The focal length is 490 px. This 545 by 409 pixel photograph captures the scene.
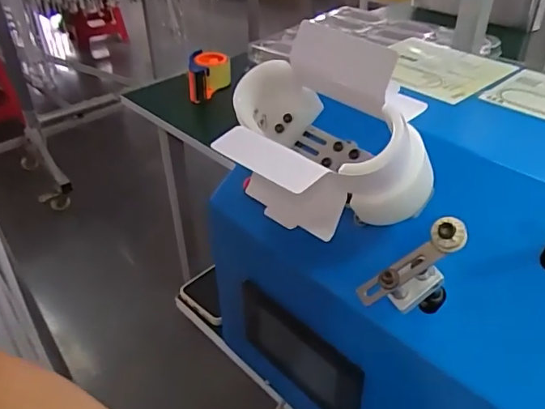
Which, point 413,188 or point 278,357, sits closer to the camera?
point 413,188

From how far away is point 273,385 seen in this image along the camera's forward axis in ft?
1.66

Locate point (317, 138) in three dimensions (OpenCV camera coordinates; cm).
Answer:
(3.5, -5.0, 37.5)

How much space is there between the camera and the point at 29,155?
2.18 m

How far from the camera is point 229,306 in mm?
524

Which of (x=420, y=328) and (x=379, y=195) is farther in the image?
(x=420, y=328)

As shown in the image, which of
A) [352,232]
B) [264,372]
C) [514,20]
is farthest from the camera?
[514,20]

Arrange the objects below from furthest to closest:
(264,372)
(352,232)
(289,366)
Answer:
(264,372) → (289,366) → (352,232)

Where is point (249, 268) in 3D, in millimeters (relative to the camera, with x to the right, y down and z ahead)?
(-20, 57, 434)

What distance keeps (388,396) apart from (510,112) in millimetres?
270

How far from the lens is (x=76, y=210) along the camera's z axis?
2262 mm

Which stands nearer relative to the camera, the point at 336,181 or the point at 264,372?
the point at 336,181

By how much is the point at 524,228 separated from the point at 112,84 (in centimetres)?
267.1

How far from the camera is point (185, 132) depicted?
969 mm

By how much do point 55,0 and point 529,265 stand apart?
1.90 metres

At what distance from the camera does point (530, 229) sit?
0.31m

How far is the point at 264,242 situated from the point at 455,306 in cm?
15.1

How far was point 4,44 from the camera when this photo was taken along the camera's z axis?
2014 mm

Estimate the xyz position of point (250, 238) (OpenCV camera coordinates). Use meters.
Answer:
(-0.018, 0.028, 0.408)

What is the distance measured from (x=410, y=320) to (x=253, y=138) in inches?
6.22

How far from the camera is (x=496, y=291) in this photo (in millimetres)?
307

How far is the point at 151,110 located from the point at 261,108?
74.5 cm

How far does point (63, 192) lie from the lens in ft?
6.34
